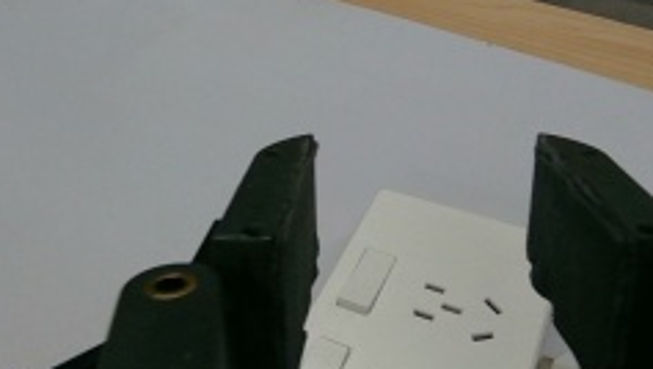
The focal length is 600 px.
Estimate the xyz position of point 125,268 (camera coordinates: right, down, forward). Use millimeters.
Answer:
(-94, 39, 294)

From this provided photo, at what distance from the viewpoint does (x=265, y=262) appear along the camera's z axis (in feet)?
0.240

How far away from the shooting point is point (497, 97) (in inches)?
13.56

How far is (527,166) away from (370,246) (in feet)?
0.347

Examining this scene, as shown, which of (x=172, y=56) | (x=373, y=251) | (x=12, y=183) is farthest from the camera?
(x=172, y=56)

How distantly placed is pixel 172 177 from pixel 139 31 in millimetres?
164

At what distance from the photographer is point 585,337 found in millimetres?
79

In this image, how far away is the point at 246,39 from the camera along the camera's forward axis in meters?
0.417

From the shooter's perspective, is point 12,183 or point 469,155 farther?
point 12,183

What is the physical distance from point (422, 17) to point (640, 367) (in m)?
0.405

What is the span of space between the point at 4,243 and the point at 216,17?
215 mm

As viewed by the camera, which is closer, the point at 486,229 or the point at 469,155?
the point at 486,229

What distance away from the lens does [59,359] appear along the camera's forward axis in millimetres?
265

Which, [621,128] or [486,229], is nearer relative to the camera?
[486,229]

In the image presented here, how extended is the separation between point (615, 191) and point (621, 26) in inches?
15.59

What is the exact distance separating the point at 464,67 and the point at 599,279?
1.015ft

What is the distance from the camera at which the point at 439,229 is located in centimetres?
25.5

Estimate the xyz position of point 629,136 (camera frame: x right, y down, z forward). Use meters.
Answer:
(0.164, -0.026, 0.310)

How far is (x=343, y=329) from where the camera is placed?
0.230 metres

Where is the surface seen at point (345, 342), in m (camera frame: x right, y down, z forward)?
(0.008, 0.058, 0.226)

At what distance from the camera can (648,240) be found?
6.7cm

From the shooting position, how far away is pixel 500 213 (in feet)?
0.942

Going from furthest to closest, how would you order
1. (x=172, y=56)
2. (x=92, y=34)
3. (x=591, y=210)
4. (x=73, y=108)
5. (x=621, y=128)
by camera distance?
(x=92, y=34) → (x=172, y=56) → (x=73, y=108) → (x=621, y=128) → (x=591, y=210)
